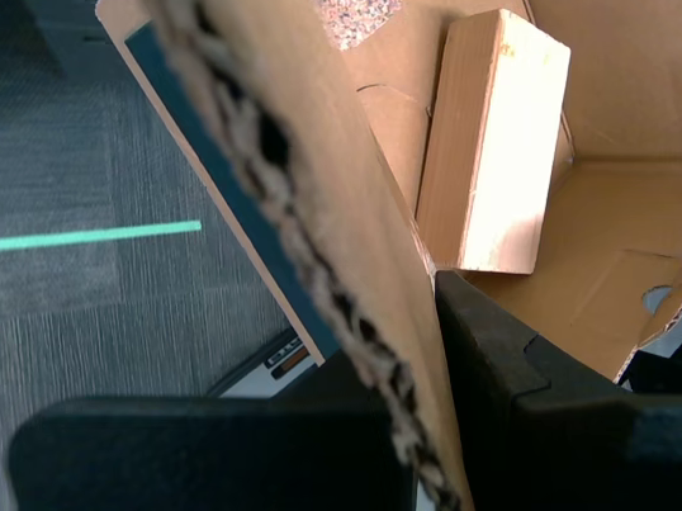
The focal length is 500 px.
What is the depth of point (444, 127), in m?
0.244
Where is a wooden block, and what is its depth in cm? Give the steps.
Pixel: (502, 80)
Endpoints: (471, 269), (514, 13)
Apparent span = sqrt((514 - 471)^2 + (269 - 13)^2) = 260 px
Real span: about 11.9 cm
Distance = focal length * real span / apparent span = 500 * 11.9 / 260 = 22.9 cm
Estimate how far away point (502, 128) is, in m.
0.233
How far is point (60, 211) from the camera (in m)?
0.743
